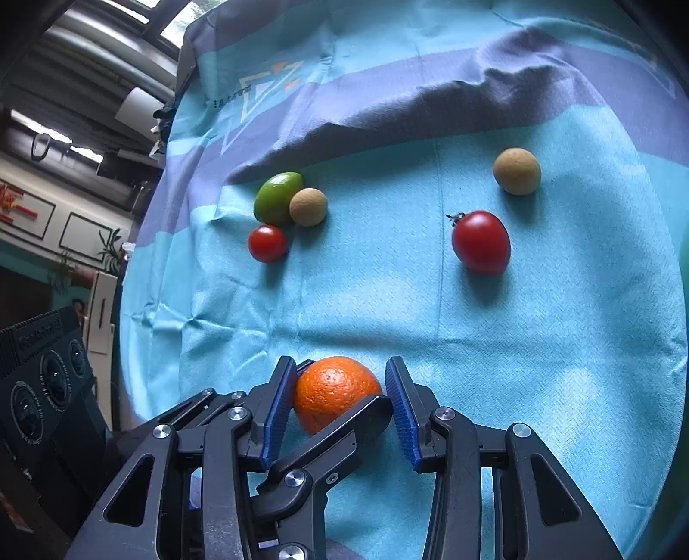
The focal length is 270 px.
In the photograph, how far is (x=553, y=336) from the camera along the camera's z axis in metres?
0.091

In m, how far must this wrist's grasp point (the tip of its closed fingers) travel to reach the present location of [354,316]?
0.030

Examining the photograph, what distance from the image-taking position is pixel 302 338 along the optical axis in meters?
0.159

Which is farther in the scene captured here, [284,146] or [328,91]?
[328,91]

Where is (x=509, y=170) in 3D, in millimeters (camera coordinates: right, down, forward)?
(84, -63, 104)

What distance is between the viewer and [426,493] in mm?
96

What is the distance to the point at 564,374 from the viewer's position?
8.3cm

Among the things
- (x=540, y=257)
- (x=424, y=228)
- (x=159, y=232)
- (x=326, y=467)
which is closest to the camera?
(x=326, y=467)

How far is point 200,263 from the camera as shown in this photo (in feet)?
0.624

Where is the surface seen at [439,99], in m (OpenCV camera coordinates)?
(0.059, -0.121, 0.123)

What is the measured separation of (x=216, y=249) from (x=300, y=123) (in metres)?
0.125

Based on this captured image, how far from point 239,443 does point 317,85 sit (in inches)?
13.07

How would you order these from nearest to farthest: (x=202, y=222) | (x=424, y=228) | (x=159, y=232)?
(x=424, y=228) < (x=202, y=222) < (x=159, y=232)

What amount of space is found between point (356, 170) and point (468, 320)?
0.121 m

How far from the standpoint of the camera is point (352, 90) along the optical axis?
203 mm

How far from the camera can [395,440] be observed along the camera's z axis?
11.4 cm

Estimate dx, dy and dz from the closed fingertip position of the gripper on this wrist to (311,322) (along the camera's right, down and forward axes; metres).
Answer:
(-0.020, -0.020, 0.029)

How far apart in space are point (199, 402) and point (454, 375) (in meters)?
0.129

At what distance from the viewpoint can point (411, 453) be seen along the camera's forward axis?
7.0cm

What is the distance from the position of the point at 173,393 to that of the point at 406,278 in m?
0.241

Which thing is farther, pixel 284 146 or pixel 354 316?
pixel 284 146

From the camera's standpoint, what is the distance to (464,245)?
4.24 inches

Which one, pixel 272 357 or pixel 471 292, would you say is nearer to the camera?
pixel 471 292

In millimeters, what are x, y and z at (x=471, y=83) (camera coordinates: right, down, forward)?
(77, -128, 108)

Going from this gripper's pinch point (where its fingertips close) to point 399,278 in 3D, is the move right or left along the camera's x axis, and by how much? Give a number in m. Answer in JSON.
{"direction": "right", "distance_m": 0.029}

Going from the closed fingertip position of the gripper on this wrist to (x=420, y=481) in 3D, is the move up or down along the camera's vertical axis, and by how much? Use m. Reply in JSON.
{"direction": "down", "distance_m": 0.052}

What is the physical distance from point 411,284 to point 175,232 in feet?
1.070
